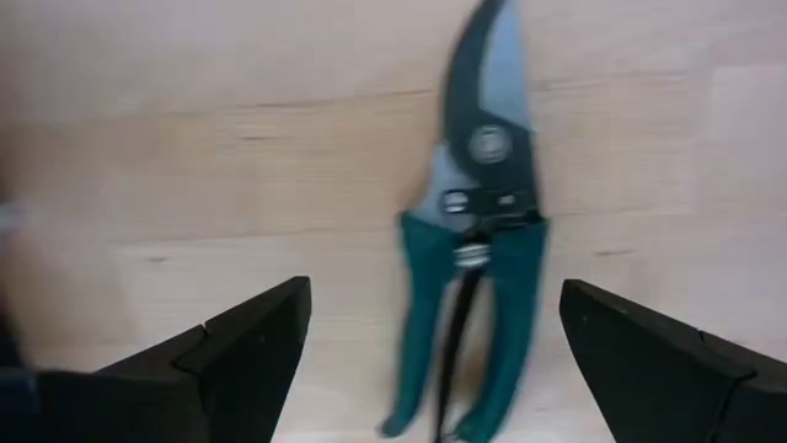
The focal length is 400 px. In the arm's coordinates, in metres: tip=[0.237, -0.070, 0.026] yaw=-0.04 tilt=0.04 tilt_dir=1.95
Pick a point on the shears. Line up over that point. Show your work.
Shears: pixel (474, 260)
Going straight down, the gripper lands at: (427, 249)
Offset right in the image ≈ 0.016 m
Offset up in the image ≈ -0.002 m
Image right, in the arm's axes = (cos(yaw), sin(yaw)) = (cos(-0.04), sin(-0.04)) = (0.999, -0.040)
Image up, in the arm's axes = (-sin(yaw), cos(yaw)) = (0.040, 0.999)
Move = offset right × image right + offset up × image up = 0.016 × (0.999, -0.040) + (-0.002) × (0.040, 0.999) = (0.016, -0.003) m
Goal = tip + move = (0.237, -0.070) + (0.016, -0.003) = (0.253, -0.073) m
Length of the move = √(0.016² + (-0.003)²) = 0.016 m
Lined up before the move (within 0.02 m)? 0.016 < 0.02, so yes
